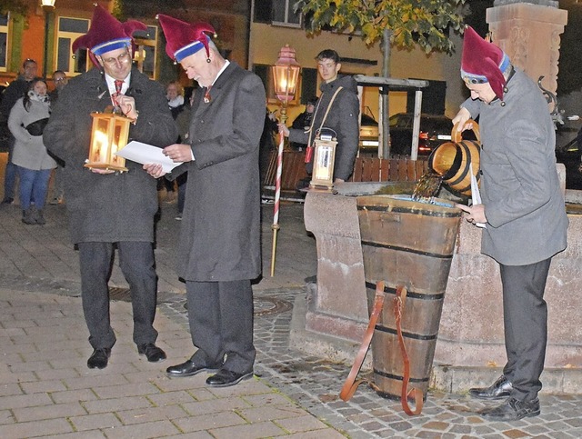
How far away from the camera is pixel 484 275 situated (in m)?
5.39

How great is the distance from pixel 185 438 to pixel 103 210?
165 centimetres

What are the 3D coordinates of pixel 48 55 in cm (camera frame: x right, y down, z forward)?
(-845, -571, 3098)

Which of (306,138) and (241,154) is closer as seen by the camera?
(241,154)

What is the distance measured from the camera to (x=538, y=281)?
4.85m

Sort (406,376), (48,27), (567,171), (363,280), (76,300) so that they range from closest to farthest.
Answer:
(406,376)
(363,280)
(76,300)
(567,171)
(48,27)

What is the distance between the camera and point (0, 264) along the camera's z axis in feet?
29.0

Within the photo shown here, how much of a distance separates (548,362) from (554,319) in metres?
0.27

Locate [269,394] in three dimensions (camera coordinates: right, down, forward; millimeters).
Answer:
(-125, 1027, 5199)

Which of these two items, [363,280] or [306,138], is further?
[306,138]

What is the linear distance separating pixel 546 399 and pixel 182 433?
2.20 meters

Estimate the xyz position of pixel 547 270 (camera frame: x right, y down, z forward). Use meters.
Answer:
(1.41, 0.28, 4.89)

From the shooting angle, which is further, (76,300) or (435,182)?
(76,300)

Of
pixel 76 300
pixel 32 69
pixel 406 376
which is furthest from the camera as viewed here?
pixel 32 69

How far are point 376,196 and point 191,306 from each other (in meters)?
1.37

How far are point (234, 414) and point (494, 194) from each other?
1853 millimetres

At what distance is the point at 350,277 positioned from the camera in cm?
601

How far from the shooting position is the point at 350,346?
5.86m

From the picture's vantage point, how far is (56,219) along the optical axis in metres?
12.0

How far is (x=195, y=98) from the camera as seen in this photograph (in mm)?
5484

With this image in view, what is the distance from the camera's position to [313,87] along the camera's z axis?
33031mm

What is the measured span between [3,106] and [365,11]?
5515 millimetres

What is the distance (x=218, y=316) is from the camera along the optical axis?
5520 millimetres
